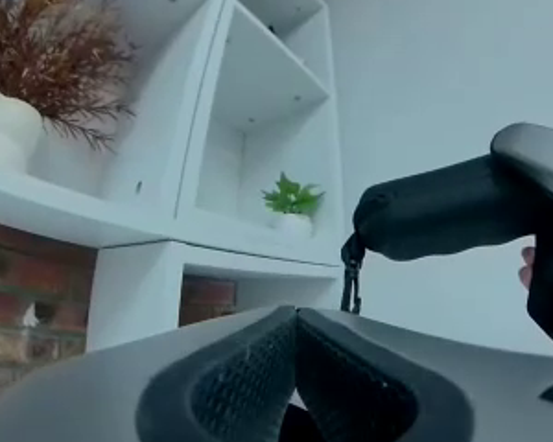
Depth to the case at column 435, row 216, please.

6.4 in, roughly.

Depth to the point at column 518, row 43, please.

16.8 in, roughly.

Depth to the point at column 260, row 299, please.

19.7 in, roughly.

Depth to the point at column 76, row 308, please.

15.6 in, roughly.

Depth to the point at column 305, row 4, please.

22.1 in, roughly.

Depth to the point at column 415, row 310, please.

19.7 in, roughly.

